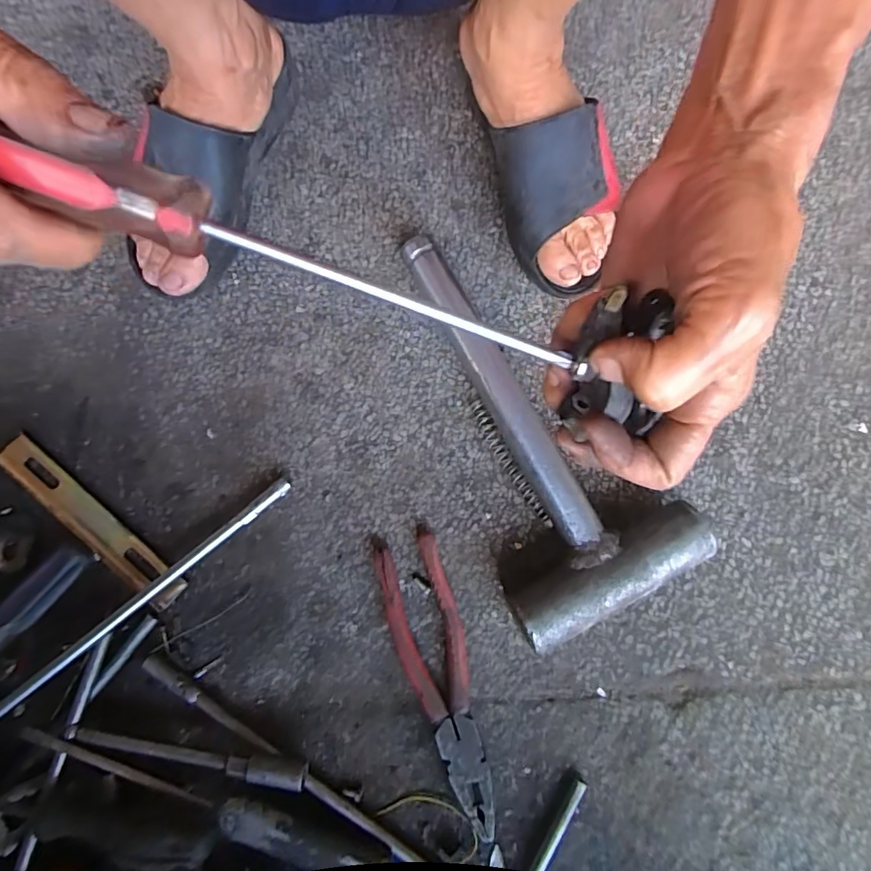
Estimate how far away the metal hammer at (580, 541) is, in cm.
38.0
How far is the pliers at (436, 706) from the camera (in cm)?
35.4
